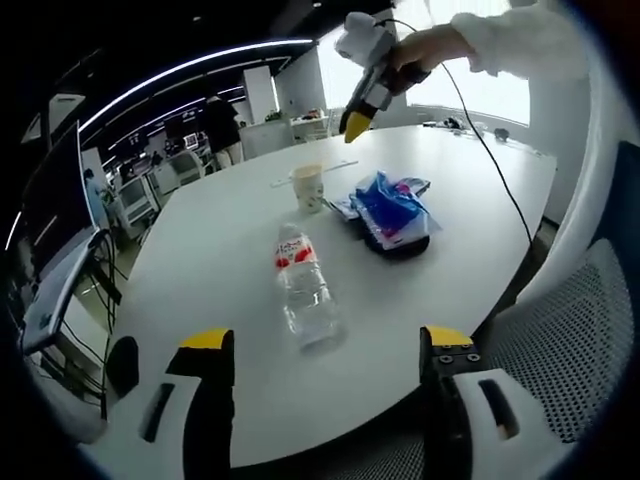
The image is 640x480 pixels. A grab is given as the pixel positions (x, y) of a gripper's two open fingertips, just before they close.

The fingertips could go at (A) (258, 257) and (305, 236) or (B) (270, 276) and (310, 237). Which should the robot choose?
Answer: B

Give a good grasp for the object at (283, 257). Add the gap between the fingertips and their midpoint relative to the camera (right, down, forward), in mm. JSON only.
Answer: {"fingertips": [[271, 277], [325, 261]], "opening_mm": 69, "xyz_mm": [-35, 39, 256]}

